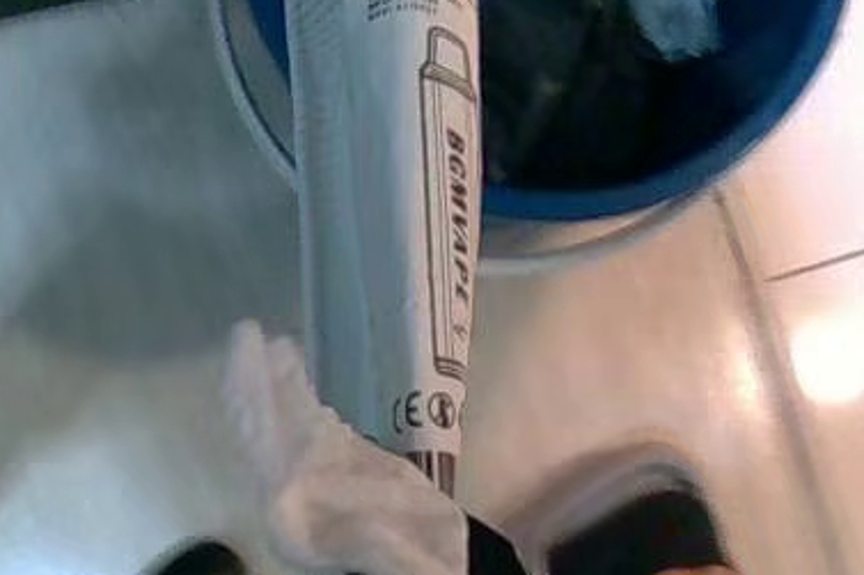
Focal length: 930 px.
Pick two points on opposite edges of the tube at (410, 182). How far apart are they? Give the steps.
Actual size ≈ 2.8 cm
Edges: (300, 185), (479, 181)
Apparent size = √((479 - 300)² + (185 - 181)²) = 179 px
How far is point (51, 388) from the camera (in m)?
0.650
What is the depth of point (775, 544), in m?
0.684
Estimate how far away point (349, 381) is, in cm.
11.9
